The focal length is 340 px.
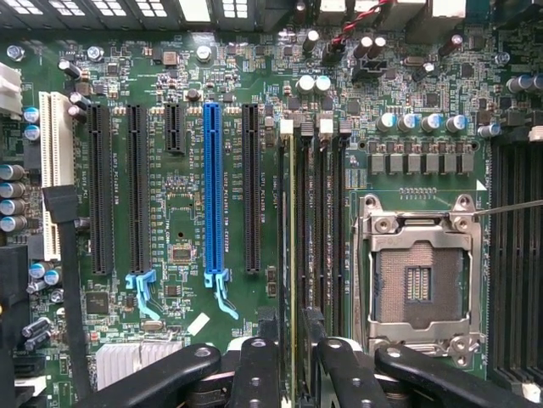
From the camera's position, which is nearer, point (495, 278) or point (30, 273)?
point (30, 273)

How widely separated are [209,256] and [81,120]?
10.0cm

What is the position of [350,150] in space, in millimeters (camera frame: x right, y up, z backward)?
(45, 32, -189)

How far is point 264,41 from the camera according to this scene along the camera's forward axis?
18.4 centimetres

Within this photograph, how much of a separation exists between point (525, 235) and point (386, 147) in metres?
0.10

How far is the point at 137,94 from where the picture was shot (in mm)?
182

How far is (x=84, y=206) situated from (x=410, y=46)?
20.4 cm

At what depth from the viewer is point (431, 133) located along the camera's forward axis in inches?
7.51

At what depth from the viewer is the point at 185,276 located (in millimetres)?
187

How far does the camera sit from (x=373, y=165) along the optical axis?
0.18 meters

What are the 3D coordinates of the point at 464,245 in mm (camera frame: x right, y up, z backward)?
(110, -21, -188)

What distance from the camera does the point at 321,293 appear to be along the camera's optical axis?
189 millimetres

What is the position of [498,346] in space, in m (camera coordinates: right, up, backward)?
(0.135, -0.082, -0.196)

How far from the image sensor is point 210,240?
17.8 centimetres

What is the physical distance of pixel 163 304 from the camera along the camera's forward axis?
0.614ft

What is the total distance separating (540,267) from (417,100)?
4.81 inches

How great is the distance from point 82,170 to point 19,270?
0.201ft

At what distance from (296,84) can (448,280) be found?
14.1 centimetres

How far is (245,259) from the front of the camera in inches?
7.25
